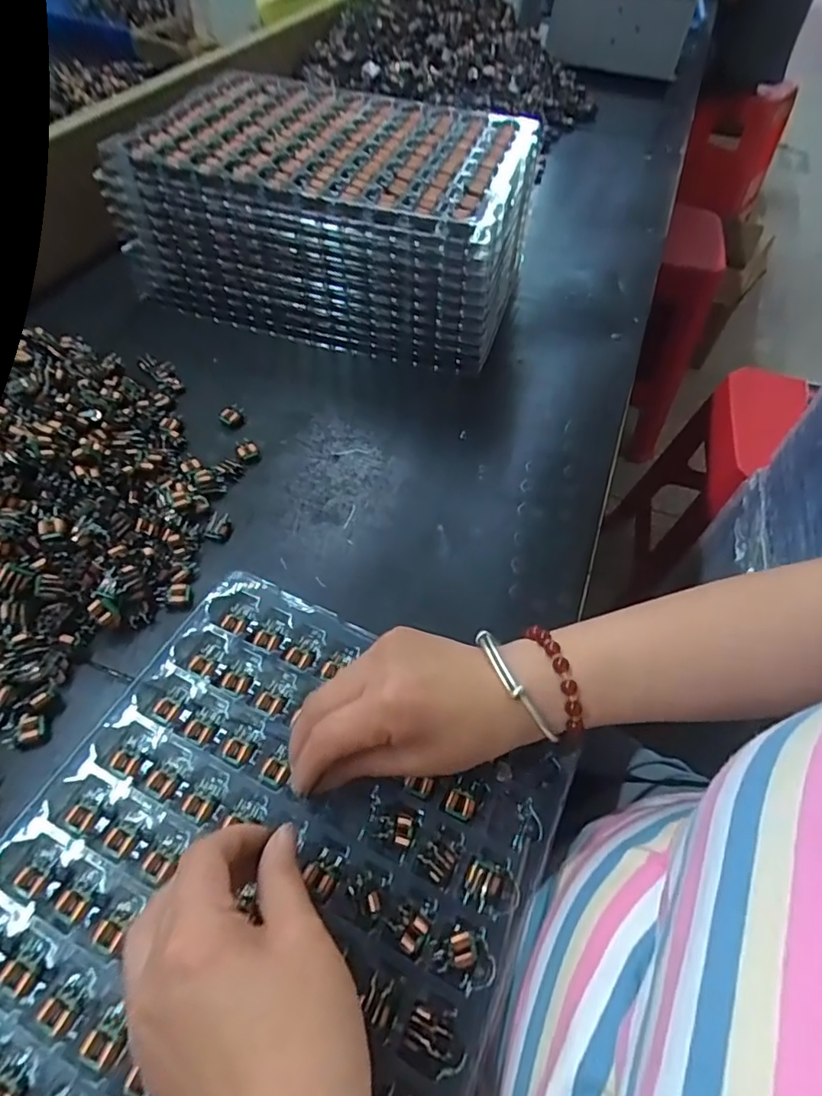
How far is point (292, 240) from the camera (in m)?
0.496
